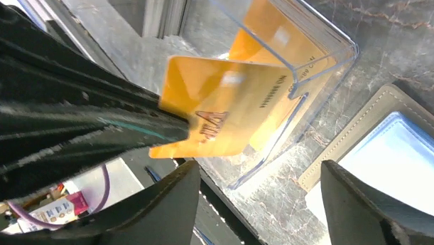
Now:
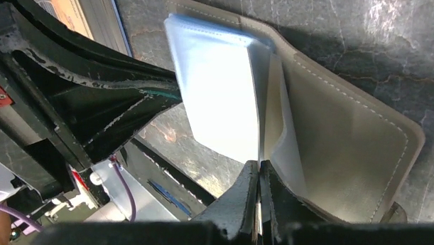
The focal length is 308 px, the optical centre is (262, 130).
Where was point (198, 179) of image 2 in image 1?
[240, 204]
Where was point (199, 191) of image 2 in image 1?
[227, 211]
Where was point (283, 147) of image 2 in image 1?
out of view
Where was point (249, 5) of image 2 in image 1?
out of view
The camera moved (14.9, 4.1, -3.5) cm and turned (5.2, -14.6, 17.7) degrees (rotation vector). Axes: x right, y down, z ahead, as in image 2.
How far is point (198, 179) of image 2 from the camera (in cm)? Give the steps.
Match in image 1: (240, 204)
Lens distortion: small
Without the rotation = (240, 204) rotated by (-5.2, 14.6, -17.7) degrees = (348, 227)
Shift in x = 348 − 198 = 150 px
Pixels from centre = 348 − 262 = 86 px
Depth = (focal length × move right − pixels from centre × move ahead) / shift = (308 × 14.9 − 86 × (-3.5)) / 150 = (4589.2 − (-301)) / 150 = 4890.2 / 150 = 32.6 cm
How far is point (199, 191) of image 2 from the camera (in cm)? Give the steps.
Match in image 1: (227, 211)
Lens distortion: small
Without the rotation = (227, 211) rotated by (-5.2, 14.6, -17.7) degrees = (337, 238)
Shift in x = 337 − 199 = 138 px
Pixels from centre = 337 − 262 = 75 px
Depth = (focal length × move right − pixels from centre × move ahead) / shift = (308 × 14.9 − 75 × (-3.5)) / 138 = (4589.2 − (-262.5)) / 138 = 4851.7 / 138 = 35.2 cm
